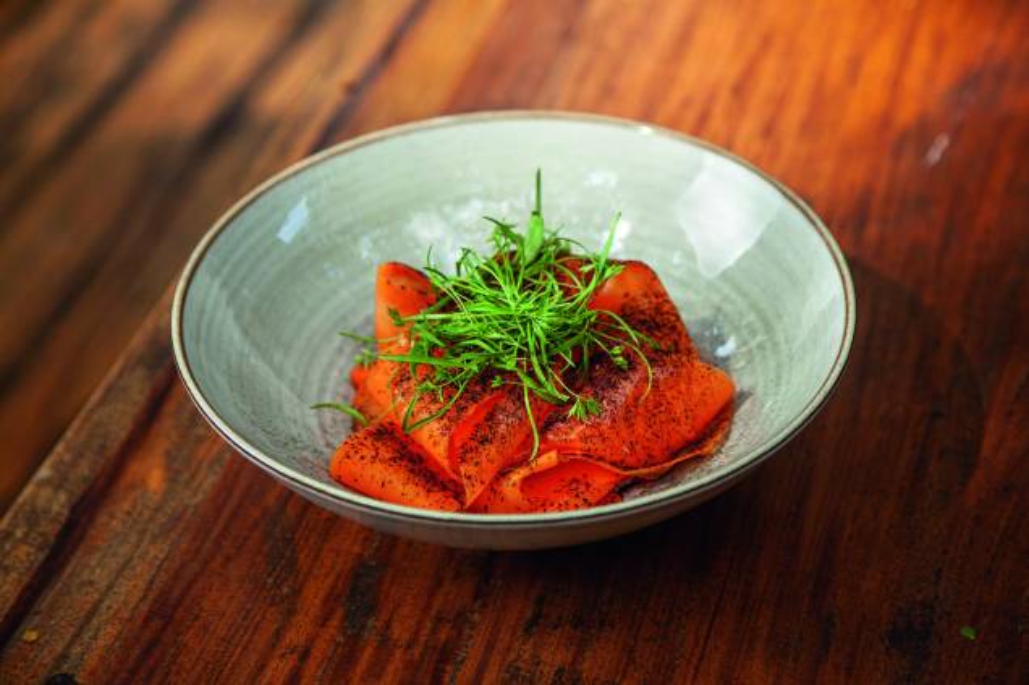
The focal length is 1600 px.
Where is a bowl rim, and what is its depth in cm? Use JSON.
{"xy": [507, 519], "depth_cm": 42.8}
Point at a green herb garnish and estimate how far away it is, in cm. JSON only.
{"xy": [518, 321], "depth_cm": 50.2}
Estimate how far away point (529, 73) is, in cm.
70.5
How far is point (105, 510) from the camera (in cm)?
52.8
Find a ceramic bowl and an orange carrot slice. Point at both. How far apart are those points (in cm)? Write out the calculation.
Ceramic bowl: at (439, 204), depth: about 58.8 cm
Orange carrot slice: at (392, 470), depth: about 47.6 cm
Difference in the image plane: about 8.9 cm
Depth difference = 58.8 - 47.6 = 11.2 cm
Distance = sqrt(difference in the image plane^2 + depth difference^2) = sqrt(8.9^2 + 11.2^2) = 14.3 cm
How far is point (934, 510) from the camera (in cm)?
50.4
